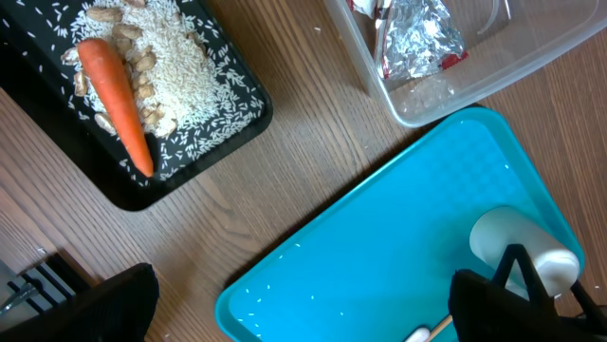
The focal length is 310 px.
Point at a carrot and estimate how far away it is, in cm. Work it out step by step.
Location: (101, 63)
Edge pixels: (89, 39), (151, 158)
Size in pixels = sqrt((151 - 89)**2 + (158 - 39)**2) = 134 px
Real size ~ 11.7 cm
Distance from the camera = focal length * real size / size in pixels = 310 * 11.7 / 134 = 27.1 cm
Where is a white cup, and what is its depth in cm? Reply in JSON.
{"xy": [503, 228], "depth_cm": 35.4}
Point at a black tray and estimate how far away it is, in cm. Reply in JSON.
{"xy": [98, 153], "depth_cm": 31.2}
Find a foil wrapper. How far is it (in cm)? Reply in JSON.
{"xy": [420, 41], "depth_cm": 28.4}
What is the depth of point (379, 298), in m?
0.404
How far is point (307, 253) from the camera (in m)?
0.375
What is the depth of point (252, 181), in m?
0.346
